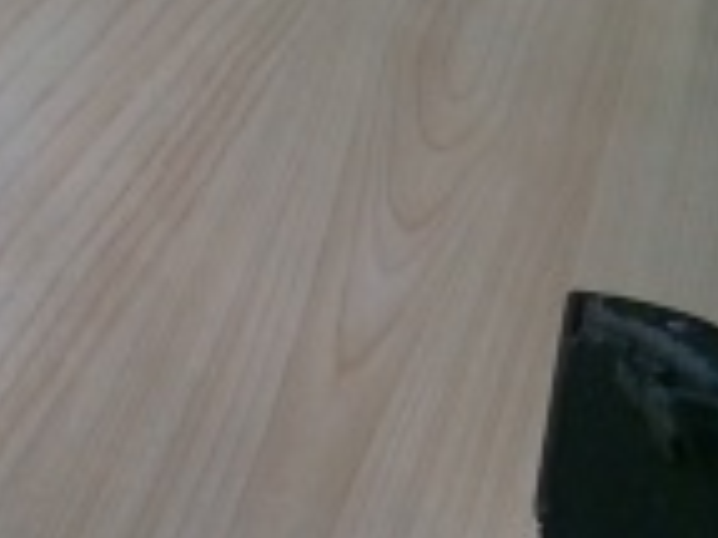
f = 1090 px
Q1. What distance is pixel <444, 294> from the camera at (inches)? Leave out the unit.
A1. 10.6

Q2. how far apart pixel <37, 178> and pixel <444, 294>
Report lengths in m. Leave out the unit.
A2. 0.101

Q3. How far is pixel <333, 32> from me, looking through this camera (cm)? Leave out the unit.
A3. 29.4

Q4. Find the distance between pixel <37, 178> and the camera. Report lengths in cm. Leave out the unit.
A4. 22.1

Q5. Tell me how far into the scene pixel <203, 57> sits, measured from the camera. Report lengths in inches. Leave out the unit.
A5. 10.4

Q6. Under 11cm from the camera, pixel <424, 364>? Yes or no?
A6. no

